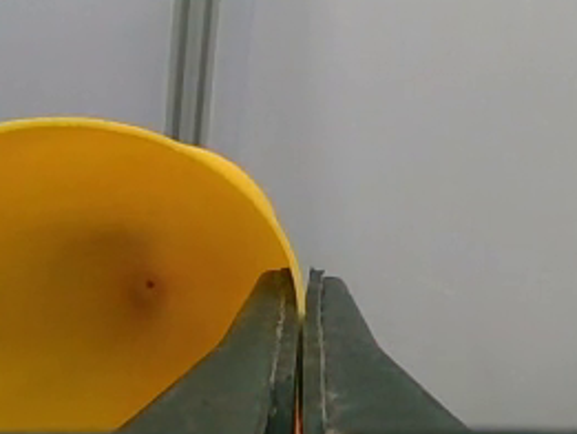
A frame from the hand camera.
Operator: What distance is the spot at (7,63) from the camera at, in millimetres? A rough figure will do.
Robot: 673 millimeters
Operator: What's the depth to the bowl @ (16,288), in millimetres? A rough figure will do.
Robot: 159 millimeters
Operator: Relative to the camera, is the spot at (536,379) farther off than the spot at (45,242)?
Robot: yes
